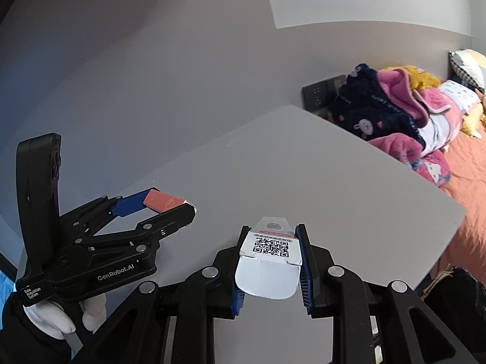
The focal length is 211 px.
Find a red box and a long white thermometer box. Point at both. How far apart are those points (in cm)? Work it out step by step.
Red box: pixel (162, 199), depth ~ 18.3 cm
Long white thermometer box: pixel (269, 260), depth ~ 8.2 cm
Gap across the image ~ 10.8 cm
Depth gap = 18.3 - 8.2 = 10.1 cm
Distance = sqrt(gap across the image**2 + depth gap**2) = sqrt(10.8**2 + 10.1**2) = 14.8 cm
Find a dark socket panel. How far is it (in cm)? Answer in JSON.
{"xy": [321, 93], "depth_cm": 57.6}
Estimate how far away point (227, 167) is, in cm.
40.3
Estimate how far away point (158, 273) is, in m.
0.255
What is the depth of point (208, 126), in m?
0.474
